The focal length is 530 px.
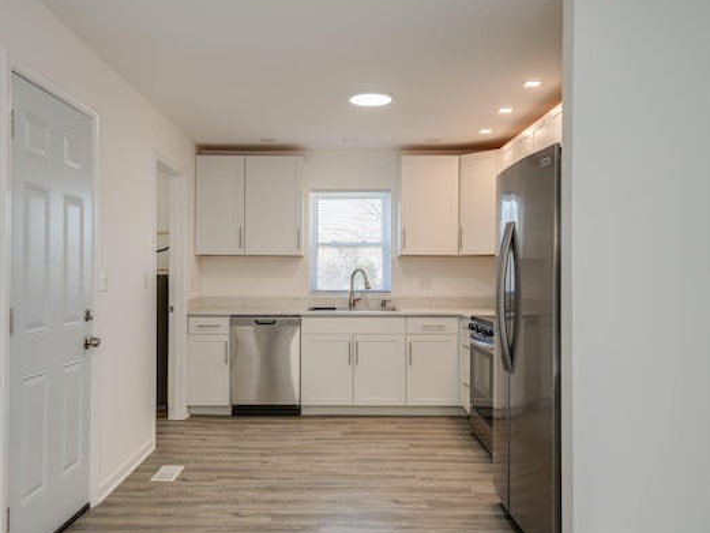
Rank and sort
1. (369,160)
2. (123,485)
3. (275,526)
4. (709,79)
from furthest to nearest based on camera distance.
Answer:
(369,160), (123,485), (275,526), (709,79)

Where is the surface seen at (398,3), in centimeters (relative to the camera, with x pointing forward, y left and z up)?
(238, -19, 117)

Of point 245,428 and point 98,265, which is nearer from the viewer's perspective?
point 98,265

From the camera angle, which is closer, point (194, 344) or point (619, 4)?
point (619, 4)

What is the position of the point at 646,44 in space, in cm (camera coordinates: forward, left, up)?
(201, -108, 82)

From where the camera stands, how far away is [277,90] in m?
3.46

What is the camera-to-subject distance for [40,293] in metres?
2.26

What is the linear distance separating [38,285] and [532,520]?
7.96 feet

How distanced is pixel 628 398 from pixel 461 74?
212cm

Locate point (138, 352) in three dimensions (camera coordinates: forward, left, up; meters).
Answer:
(3.42, 1.43, -0.57)

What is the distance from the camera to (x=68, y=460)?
2.54m

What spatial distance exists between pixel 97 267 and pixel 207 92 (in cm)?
140

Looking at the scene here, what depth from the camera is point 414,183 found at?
16.3ft

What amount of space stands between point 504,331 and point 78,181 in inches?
88.9

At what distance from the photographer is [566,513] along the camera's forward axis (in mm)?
2025

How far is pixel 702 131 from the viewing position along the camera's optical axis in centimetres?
200

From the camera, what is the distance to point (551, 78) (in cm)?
331

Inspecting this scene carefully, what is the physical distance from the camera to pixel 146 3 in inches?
91.1

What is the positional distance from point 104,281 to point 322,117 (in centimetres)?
208

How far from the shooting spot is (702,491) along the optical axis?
1971 mm

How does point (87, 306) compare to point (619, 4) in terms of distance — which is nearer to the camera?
point (619, 4)

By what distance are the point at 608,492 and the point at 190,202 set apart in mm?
3934

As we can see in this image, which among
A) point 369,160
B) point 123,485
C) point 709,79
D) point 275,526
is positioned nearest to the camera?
point 709,79
